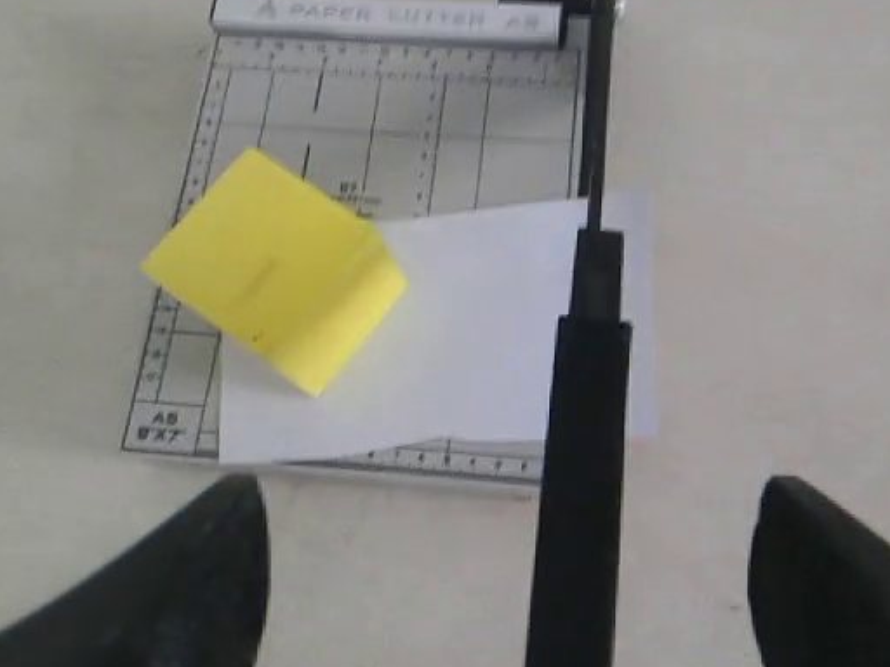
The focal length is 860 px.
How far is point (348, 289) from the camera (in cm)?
30.7
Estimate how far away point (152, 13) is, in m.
0.460
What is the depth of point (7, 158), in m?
0.435
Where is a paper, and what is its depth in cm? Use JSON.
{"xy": [272, 259], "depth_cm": 29.8}
